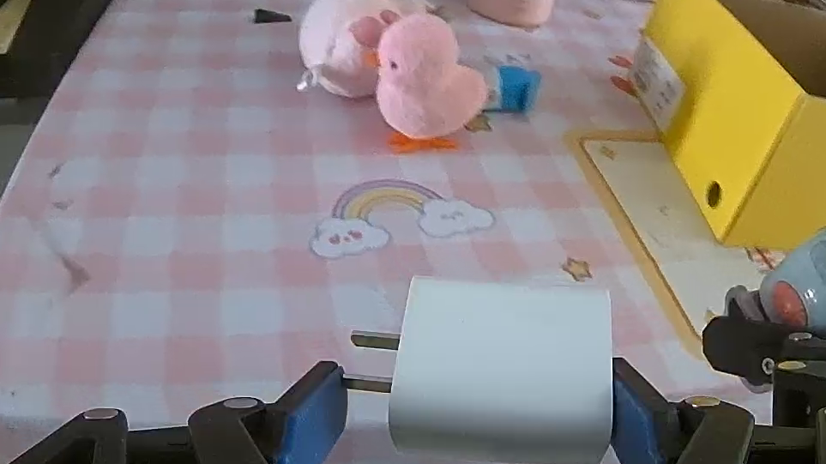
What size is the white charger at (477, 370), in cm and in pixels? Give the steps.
Physical span ≈ 4.7 cm
Edge pixels: (394, 367), (611, 376)
Span in the image = √((611 − 394)² + (376 − 367)²) = 217 px
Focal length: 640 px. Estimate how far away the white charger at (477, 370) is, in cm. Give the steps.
Distance = focal length × physical span / span in the image = 640 × 4.7 / 217 = 13.9 cm
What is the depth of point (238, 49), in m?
0.45
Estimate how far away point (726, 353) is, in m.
0.18
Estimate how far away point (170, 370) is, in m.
0.25
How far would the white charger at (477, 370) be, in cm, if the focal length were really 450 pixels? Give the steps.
Distance = focal length × physical span / span in the image = 450 × 4.7 / 217 = 9.7 cm
